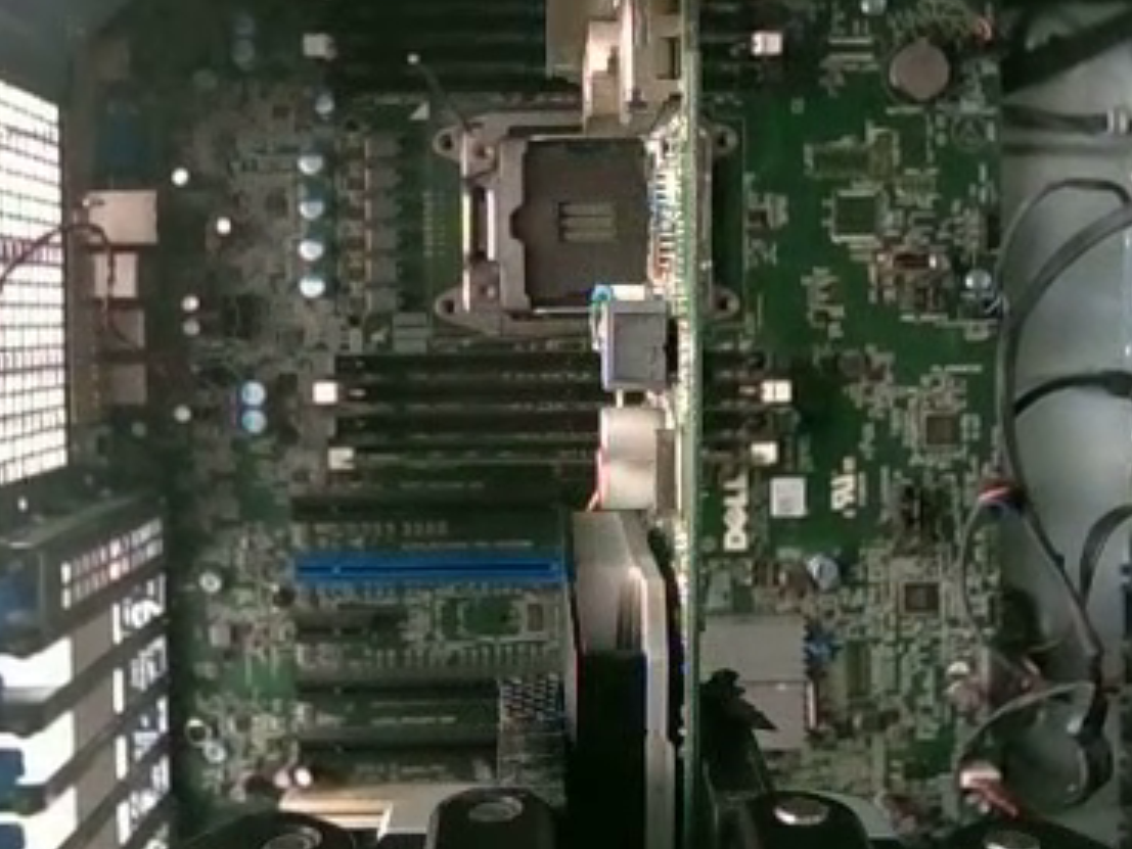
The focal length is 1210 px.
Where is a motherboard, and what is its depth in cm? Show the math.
Pixel: (366, 369)
Opposite edges: (108, 388), (988, 361)
Apparent size = √((988 - 108)² + (388 - 361)²) = 880 px
True size ≈ 29.6 cm
Depth = focal length · true size / apparent size = 1210 · 29.6 / 880 = 40.7 cm
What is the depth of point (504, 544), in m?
0.411
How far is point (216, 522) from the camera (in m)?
0.413
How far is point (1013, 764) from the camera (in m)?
0.417
